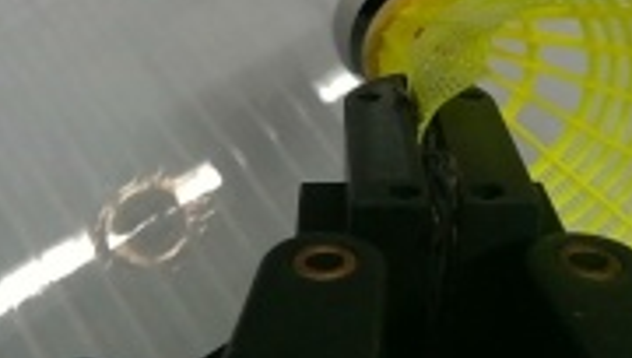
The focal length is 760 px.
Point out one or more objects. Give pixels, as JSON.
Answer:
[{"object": "yellow plastic shuttlecock", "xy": [630, 96]}]

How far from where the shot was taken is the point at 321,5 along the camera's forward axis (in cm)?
21.0

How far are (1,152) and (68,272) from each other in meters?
0.04

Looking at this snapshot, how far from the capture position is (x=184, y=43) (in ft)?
0.68

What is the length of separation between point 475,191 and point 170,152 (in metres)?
0.12

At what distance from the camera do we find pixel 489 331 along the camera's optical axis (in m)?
0.08

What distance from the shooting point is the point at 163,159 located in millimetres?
195

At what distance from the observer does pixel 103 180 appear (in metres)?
0.19

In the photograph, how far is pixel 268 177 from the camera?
19.4 centimetres

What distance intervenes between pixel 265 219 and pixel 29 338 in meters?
0.06

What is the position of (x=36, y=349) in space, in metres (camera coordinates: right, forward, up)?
(-0.064, 0.180, -0.039)

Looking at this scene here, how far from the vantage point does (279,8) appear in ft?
0.69

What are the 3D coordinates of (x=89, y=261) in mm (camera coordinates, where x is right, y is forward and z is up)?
(-54, 187, -19)

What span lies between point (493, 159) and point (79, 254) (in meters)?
0.13

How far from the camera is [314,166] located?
0.640ft
